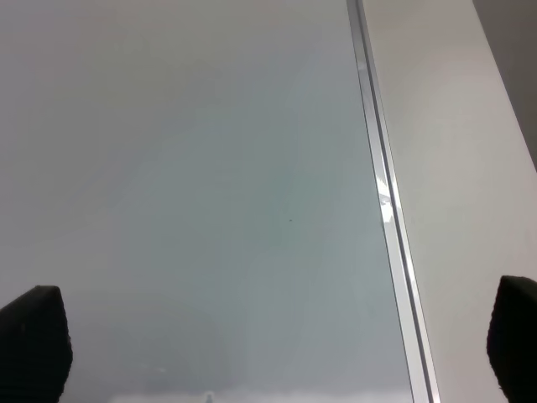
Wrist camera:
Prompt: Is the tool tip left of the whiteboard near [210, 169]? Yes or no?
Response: No

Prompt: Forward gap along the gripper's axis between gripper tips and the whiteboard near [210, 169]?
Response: About 0.344 meters

